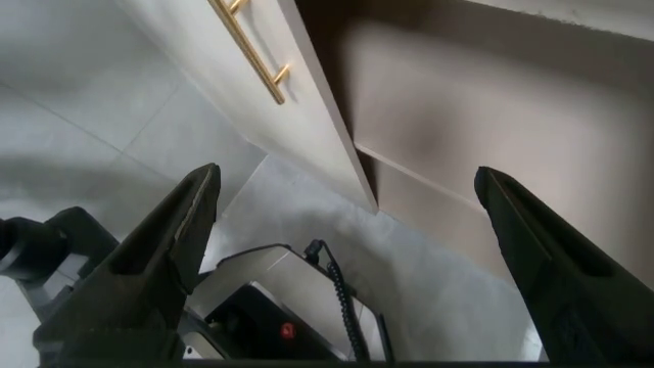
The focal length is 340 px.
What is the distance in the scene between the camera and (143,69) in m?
0.63

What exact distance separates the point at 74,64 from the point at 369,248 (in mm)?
713

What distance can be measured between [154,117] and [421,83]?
1.772 feet

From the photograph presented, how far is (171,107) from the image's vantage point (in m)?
0.72

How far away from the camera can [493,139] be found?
464 millimetres

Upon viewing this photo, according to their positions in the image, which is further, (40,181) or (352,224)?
(352,224)

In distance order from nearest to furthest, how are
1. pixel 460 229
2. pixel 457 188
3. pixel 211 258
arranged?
pixel 457 188, pixel 460 229, pixel 211 258

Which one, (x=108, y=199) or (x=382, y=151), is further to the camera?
(x=108, y=199)

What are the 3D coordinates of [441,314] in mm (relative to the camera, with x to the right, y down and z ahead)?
(264, 293, 757)

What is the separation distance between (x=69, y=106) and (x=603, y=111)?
2.686 feet

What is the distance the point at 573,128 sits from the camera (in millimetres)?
439

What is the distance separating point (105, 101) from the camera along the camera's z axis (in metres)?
0.61

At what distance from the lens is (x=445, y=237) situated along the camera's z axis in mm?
693

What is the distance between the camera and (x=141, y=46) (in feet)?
1.96

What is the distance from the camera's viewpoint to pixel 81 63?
1.798ft

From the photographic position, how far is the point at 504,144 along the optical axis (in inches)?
17.99

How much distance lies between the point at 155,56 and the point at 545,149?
0.67 metres

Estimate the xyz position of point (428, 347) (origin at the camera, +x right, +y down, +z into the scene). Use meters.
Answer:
(0.231, 0.364, 0.749)

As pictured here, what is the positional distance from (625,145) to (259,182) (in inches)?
33.89

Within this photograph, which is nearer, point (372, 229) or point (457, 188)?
point (457, 188)

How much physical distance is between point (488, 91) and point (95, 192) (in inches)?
29.79

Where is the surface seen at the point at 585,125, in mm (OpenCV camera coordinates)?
(342, -79, 437)

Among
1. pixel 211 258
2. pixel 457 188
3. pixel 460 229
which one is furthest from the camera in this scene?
pixel 211 258
